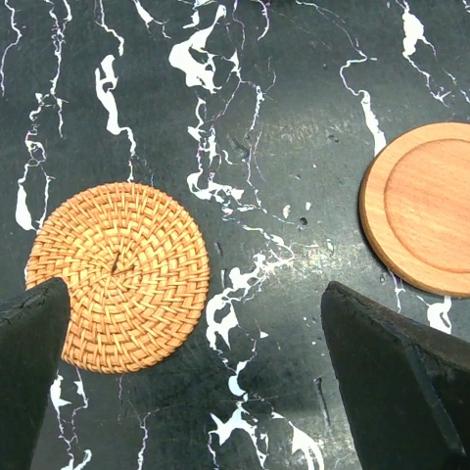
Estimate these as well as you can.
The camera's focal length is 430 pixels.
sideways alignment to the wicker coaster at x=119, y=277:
1.5 in to the left
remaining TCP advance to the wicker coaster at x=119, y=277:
1.6 in
